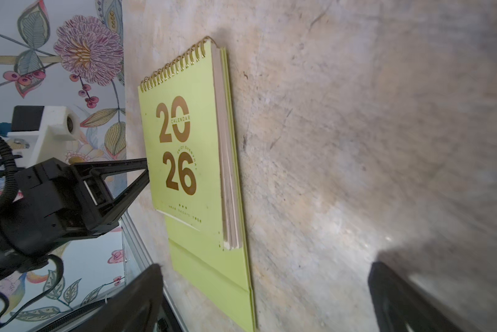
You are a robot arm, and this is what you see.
How far left or right should I steer the arm to line up with the gold spiral @ <185, 60>? Left 6.0 centimeters
In the end effector frame, what up/down move lines me up with the gold spiral @ <185, 60>? Up 8.2 centimeters
Would the gripper still be short of the gold spiral @ <185, 60> after advancing 5 centimeters in the direction it points? True or false? True
